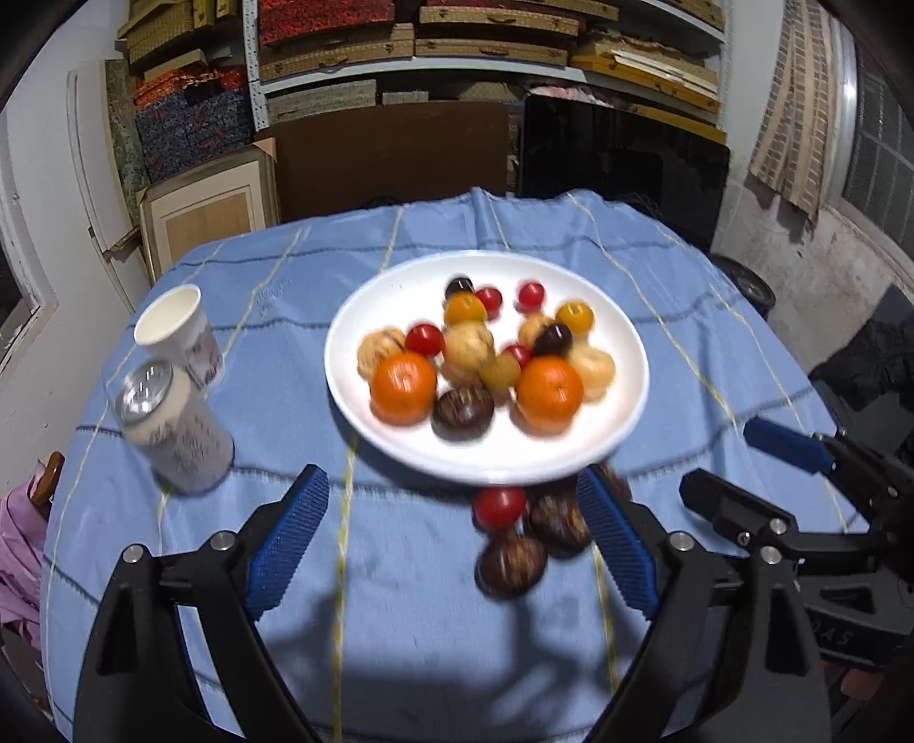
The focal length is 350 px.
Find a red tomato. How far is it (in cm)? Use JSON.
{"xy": [498, 506], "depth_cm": 18.7}
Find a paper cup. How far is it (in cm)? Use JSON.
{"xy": [179, 332], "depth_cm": 21.3}
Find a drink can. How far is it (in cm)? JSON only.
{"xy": [175, 435], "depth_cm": 16.5}
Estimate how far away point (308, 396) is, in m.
0.268
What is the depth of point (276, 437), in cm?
24.2
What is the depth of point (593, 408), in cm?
25.1
